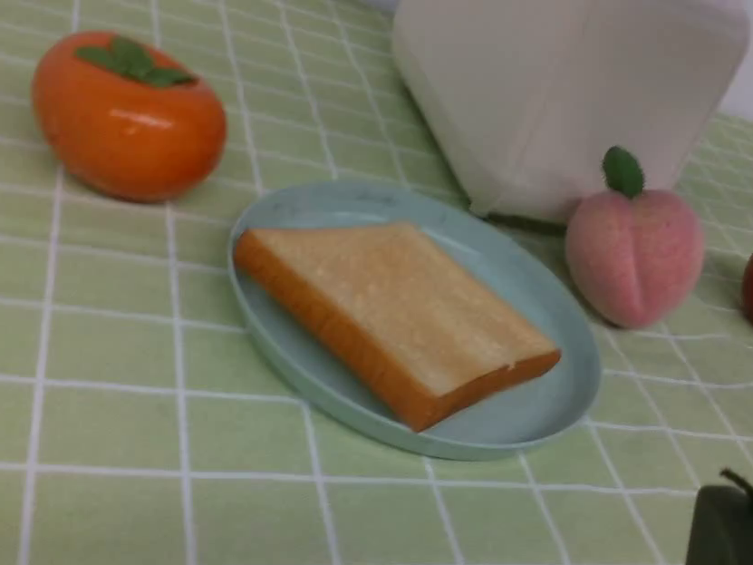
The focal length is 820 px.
1. How broad is the pink peach (metres)? Roughly is fine. Digits only.
0.07
2. How far is the pink peach near x=632, y=237 located from the pale blue plate near x=527, y=414 (metres)? Roughly is fine. Digits only.
0.13
3. The pale blue plate or the pink peach: which one is farther away from the camera?
pink peach
